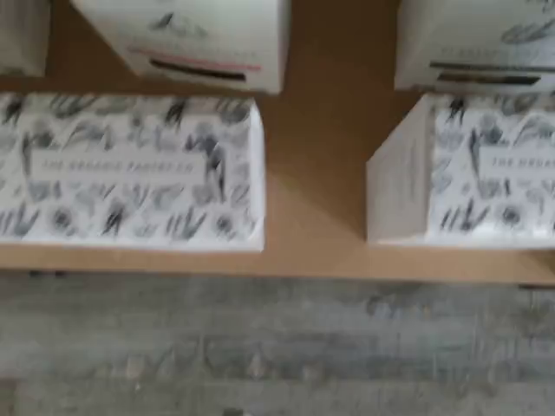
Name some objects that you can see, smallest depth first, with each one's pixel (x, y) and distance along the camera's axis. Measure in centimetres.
1. white patterned box: [469, 172], 22.9 cm
2. white patterned box: [166, 173], 22.9 cm
3. white cardboard box: [240, 44], 32.4 cm
4. white cardboard box: [478, 46], 33.3 cm
5. white cardboard box: [24, 24], 38.4 cm

